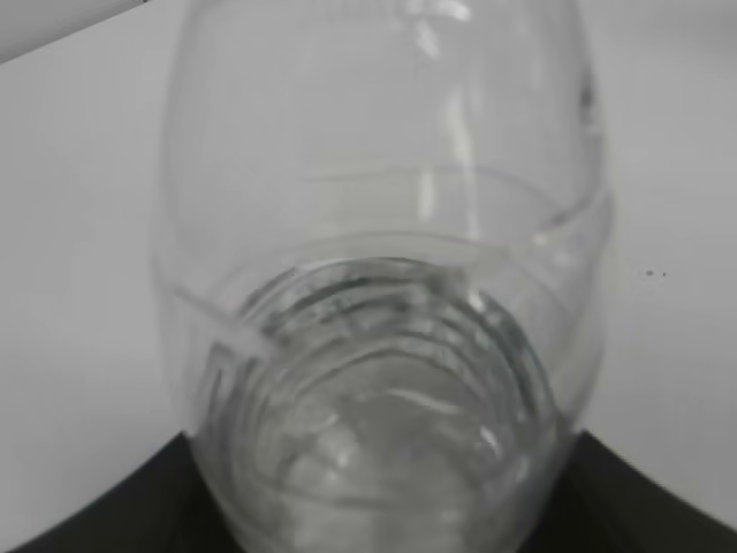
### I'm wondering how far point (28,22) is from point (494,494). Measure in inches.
~17.5 inches.

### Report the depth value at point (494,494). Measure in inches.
~6.4 inches.

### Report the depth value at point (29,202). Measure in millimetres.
~271 millimetres.

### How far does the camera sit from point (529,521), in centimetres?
~10.2 centimetres.

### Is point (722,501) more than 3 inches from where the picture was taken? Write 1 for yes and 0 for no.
1

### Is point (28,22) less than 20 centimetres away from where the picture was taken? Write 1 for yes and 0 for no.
0

